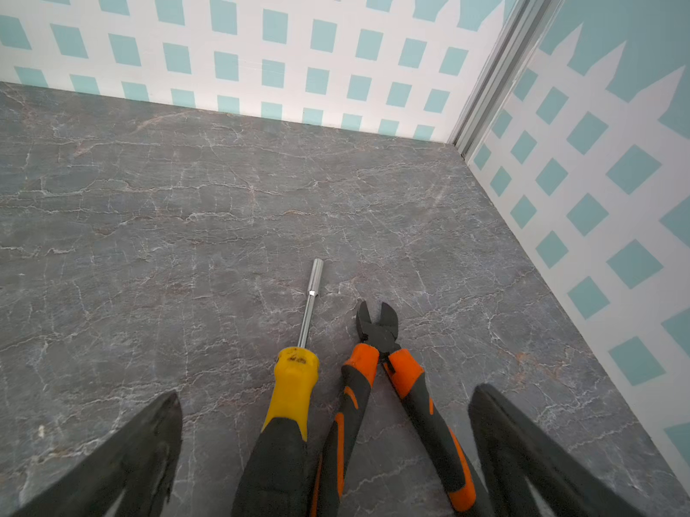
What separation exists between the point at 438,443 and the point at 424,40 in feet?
1.420

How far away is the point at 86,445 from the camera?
13.9cm

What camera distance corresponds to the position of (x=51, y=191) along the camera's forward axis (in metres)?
0.227

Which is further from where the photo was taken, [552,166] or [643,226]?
[552,166]

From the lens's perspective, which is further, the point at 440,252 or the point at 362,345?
the point at 440,252

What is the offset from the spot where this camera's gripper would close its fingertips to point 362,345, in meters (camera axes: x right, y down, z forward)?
(0.018, 0.003, 0.093)

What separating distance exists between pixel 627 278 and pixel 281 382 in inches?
13.04

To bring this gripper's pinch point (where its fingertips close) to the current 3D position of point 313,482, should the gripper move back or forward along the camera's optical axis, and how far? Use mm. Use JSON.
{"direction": "forward", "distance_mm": 53}

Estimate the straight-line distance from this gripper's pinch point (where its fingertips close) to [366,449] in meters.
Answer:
0.090

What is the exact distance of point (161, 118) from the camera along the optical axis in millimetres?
330

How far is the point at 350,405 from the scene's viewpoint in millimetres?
164

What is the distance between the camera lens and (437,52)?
401mm

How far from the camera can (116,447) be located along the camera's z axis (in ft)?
0.229

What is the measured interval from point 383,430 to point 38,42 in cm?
54.3

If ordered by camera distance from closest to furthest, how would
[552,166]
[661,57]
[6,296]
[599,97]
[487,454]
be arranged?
[487,454], [6,296], [661,57], [599,97], [552,166]

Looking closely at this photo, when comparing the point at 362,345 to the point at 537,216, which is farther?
the point at 537,216

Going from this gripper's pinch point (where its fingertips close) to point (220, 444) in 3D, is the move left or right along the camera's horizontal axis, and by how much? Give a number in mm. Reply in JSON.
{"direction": "left", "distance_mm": 61}

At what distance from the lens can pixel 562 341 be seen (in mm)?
262

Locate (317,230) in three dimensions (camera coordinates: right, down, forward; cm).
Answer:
(-2.7, -2.5, 27.3)

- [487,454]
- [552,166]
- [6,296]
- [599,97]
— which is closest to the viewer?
[487,454]

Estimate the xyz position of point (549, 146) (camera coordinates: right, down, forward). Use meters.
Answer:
(0.242, -0.125, 0.363)

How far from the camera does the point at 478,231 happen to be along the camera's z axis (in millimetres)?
333

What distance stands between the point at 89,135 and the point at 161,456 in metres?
0.344

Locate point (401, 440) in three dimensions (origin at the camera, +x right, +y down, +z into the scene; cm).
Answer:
(3.2, 9.9, 17.5)

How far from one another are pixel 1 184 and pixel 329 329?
0.297 meters

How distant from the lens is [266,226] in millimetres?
261

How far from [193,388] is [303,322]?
3.02 inches
